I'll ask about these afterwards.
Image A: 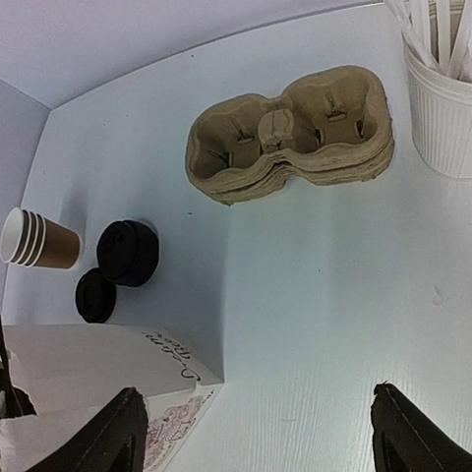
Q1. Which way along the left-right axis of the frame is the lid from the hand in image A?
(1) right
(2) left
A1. (2)

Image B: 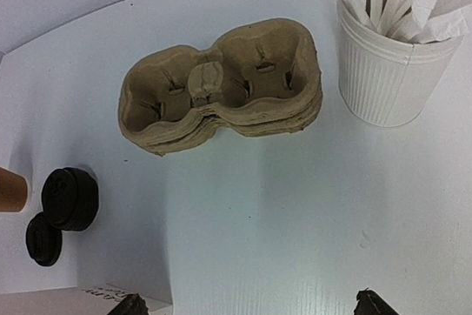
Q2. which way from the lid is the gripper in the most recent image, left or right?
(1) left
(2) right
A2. (2)

